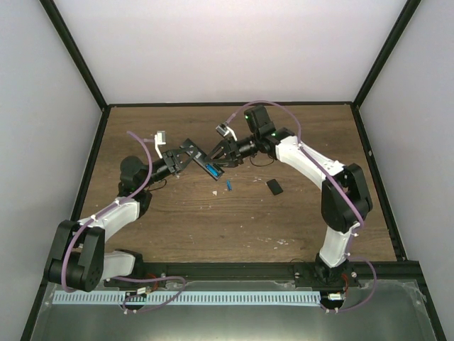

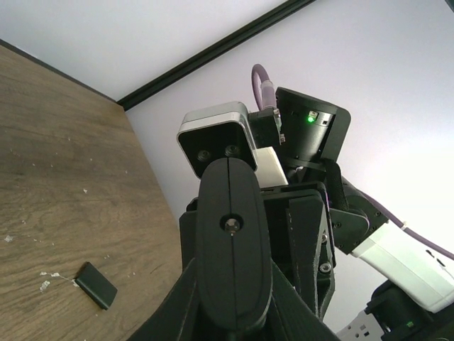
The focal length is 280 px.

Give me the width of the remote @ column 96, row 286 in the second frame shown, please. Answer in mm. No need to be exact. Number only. 36
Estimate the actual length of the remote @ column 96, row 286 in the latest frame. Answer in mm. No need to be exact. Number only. 65
